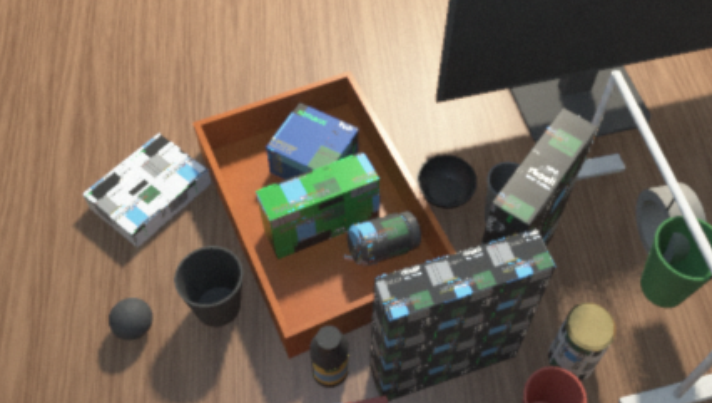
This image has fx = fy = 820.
How far does point (592, 326) lie from the point of view of this shot in cm? Round it. Tell me briefly.
Looking through the camera, point (592, 326) is about 105 centimetres away.
how far apart the cup at (211, 285) and point (318, 305)
[cm] Round it. Tell me briefly.
The Euclidean distance from the cup at (211, 285) to point (318, 305) measures 15 centimetres.
Point (171, 146) to point (348, 211), how far in cm? Round it. Tell me briefly.
Measured point to point, point (171, 146) and point (348, 211) are 30 centimetres apart.
Tell me how far into the scene the cup at (211, 285) sits, measured from the camera. [cm] Round it. Tell me briefly.
The distance between the lens and the cup at (211, 285) is 120 centimetres.
Could you estimate how far point (348, 211) is from the camera in cm? Round it. Tell me briefly.
From the viewpoint of this photo, point (348, 211) is 121 centimetres away.
